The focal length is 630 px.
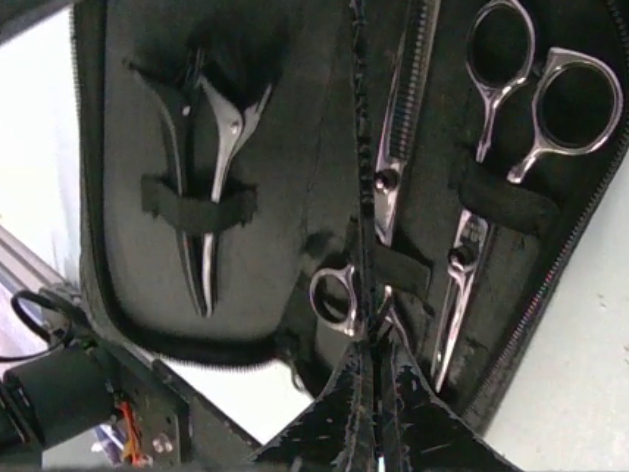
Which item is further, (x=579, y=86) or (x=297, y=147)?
(x=297, y=147)

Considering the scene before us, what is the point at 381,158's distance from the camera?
0.747 ft

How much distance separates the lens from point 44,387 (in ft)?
1.439

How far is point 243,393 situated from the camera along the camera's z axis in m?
0.364

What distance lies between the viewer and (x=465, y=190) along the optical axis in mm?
207

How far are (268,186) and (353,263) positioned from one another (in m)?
0.048

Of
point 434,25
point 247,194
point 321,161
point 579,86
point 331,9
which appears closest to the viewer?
point 579,86

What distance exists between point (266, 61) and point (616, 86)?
0.126m

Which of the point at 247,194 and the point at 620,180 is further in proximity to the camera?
the point at 247,194

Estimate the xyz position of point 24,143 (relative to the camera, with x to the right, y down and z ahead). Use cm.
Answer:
(-21.5, -6.8, 50.2)

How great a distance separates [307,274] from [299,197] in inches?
1.39

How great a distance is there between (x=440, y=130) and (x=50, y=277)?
1.385 ft

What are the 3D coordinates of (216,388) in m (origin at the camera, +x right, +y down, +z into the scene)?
(-0.059, 0.093, 0.386)

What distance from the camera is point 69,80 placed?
42.1 cm

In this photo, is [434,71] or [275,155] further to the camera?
[275,155]

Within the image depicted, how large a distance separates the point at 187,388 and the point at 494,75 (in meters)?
0.300

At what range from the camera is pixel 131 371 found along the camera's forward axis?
443 mm

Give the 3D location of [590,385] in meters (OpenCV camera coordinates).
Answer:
(0.091, 0.050, 0.198)

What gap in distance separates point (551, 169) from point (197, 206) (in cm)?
14.7

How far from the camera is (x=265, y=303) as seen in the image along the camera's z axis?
30.2 centimetres

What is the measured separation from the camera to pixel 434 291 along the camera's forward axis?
9.00 inches

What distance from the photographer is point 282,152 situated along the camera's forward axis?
25.5cm

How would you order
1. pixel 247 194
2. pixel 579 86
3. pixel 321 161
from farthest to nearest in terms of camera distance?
pixel 247 194 → pixel 321 161 → pixel 579 86
